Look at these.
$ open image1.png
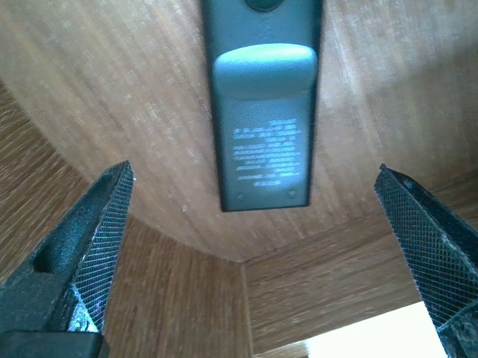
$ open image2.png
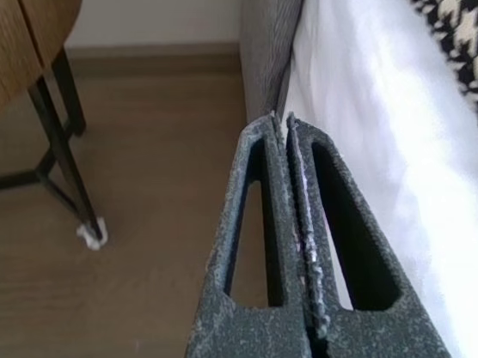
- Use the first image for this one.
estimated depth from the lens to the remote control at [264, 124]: 162 mm.
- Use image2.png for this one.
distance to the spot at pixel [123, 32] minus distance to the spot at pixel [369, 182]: 617 mm.
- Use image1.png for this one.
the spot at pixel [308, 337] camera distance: 178 mm.
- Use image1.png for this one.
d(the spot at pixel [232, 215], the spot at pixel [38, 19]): 146 mm.
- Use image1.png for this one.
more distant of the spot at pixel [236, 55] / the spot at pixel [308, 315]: The spot at pixel [308, 315].
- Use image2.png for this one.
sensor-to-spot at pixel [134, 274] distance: 859 mm.
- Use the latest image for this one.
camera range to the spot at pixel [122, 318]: 826 mm.
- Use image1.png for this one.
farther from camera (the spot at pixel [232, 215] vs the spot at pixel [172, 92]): The spot at pixel [232, 215].
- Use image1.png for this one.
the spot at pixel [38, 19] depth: 140 mm.
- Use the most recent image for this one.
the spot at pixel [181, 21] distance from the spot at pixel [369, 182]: 698 mm.
